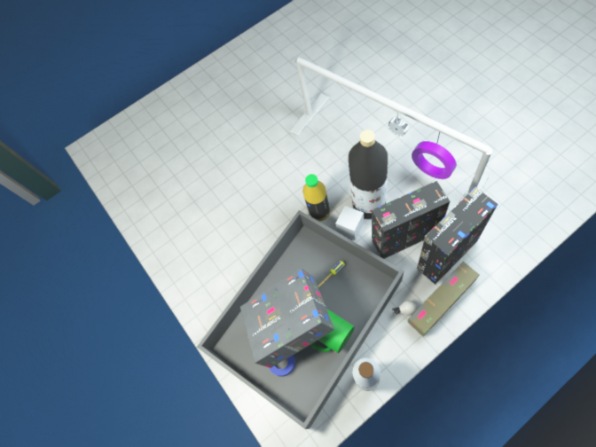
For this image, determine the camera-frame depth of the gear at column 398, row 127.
43.3 inches
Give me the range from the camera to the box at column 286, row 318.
37.2 inches
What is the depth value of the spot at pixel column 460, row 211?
36.5 inches
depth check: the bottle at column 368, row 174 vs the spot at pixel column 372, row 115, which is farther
the spot at pixel column 372, row 115
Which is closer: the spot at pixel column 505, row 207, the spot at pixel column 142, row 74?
the spot at pixel column 505, row 207
